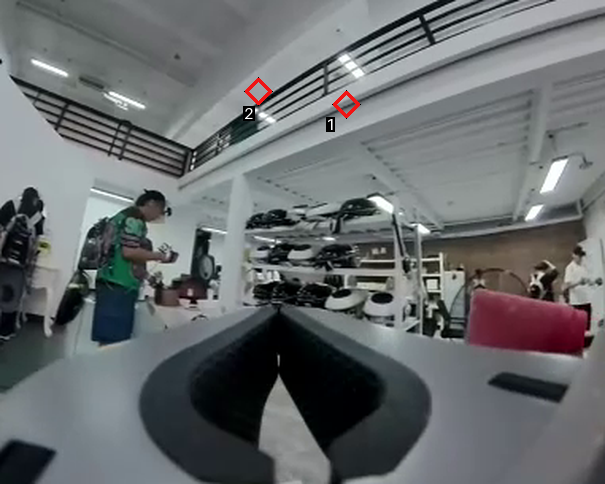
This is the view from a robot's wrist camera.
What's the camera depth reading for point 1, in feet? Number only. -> 6.4
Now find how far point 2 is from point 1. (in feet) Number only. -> 11.4
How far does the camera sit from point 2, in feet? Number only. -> 14.6
